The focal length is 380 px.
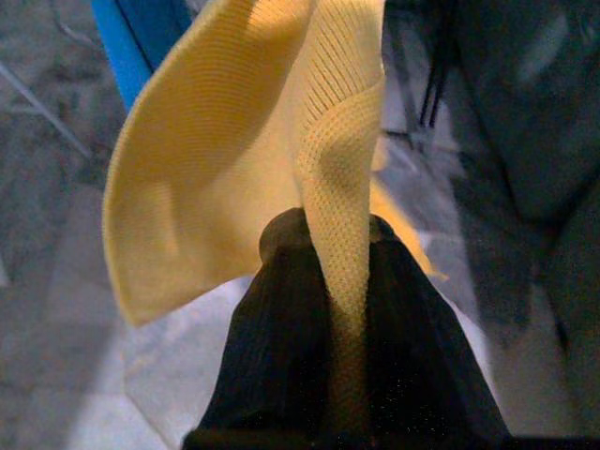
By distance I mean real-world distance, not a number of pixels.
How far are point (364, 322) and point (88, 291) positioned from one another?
0.91 m

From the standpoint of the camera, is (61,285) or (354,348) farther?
(61,285)

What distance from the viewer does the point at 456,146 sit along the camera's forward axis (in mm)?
1029

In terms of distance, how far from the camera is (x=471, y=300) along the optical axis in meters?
0.80

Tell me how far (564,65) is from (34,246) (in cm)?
113.0

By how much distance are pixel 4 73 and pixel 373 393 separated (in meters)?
0.98

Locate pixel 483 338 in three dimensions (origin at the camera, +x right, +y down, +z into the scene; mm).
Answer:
(364, 238, 758)

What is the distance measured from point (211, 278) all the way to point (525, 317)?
2.791ft

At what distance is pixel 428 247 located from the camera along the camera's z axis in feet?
2.82

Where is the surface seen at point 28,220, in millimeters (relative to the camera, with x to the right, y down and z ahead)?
(-659, 3, 913)

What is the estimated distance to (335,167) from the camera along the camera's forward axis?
0.208 ft

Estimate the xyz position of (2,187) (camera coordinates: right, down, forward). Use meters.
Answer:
(-0.762, -0.081, 0.963)

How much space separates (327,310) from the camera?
0.06 metres

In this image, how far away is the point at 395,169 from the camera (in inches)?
38.65

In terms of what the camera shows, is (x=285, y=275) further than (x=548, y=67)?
No

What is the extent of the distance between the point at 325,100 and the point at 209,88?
0.03m

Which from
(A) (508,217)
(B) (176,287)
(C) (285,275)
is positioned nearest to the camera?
(C) (285,275)

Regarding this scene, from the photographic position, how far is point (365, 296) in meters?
0.06

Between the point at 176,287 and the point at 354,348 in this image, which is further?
the point at 176,287

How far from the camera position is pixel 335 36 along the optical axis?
63 mm

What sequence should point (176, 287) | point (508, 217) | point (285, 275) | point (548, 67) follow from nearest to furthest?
point (285, 275)
point (176, 287)
point (548, 67)
point (508, 217)

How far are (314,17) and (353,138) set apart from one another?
2.2cm

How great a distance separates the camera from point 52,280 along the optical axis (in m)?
0.84
